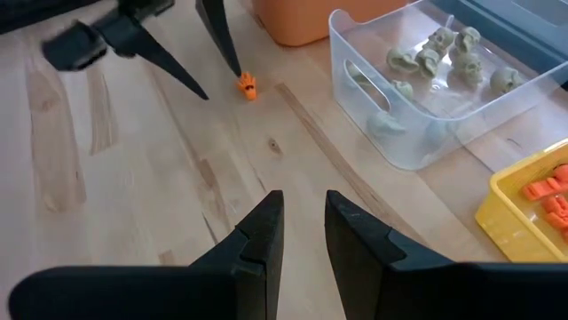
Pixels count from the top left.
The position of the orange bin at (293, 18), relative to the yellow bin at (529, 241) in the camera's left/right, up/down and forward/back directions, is 13.6 centimetres to the left, 19.4 centimetres up and 12.8 centimetres forward.
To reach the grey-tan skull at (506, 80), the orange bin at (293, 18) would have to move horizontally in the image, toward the right.
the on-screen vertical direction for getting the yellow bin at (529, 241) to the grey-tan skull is up
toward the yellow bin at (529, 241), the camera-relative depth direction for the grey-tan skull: closer
